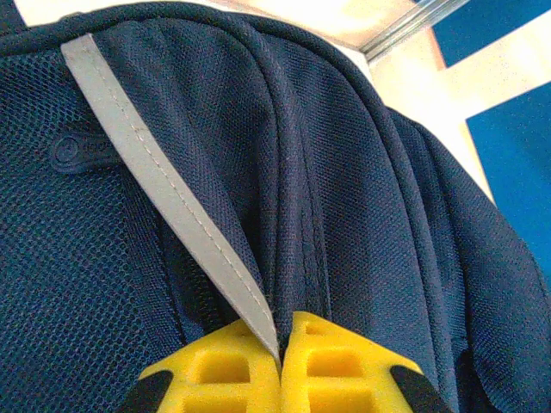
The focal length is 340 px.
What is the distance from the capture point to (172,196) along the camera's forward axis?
0.08 metres

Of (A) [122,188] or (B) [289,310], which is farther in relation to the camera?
(A) [122,188]

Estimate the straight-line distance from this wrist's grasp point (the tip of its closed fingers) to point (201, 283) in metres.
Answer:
0.03

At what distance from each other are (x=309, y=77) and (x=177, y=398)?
98 millimetres

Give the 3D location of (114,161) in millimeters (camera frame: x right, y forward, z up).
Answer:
(-48, 101, 13)

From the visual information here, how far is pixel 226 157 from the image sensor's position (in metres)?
0.10

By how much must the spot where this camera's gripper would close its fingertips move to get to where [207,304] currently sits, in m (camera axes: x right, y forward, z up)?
(-0.021, 0.001, 0.007)

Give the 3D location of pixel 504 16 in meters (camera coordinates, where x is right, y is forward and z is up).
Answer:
(0.411, 0.604, 0.341)

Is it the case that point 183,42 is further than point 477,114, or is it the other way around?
point 477,114

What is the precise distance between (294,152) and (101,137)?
5.9 centimetres

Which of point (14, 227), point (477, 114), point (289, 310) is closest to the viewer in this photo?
point (289, 310)

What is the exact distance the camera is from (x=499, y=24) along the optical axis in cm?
60.9

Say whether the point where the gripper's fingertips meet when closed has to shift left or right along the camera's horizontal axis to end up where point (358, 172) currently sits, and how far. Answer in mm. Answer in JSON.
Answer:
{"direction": "right", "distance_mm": 24}

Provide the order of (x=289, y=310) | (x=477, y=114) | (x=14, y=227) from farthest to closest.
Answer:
(x=477, y=114), (x=14, y=227), (x=289, y=310)

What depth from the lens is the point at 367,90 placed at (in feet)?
0.36

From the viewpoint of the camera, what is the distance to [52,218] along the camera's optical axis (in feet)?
0.33

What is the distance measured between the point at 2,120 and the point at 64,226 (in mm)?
37

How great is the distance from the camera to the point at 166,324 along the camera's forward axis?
96 millimetres

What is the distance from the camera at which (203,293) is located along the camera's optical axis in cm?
9.5

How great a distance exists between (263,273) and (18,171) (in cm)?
8.2

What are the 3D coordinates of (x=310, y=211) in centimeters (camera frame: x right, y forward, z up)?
(1.0, 10.1, -0.2)

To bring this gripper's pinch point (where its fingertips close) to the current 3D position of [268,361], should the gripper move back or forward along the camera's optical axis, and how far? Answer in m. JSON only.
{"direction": "back", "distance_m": 0.027}

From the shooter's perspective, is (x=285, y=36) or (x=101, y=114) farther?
(x=285, y=36)

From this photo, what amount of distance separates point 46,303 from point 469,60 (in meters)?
0.77

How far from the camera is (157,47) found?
0.10m

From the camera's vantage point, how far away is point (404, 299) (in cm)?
10.1
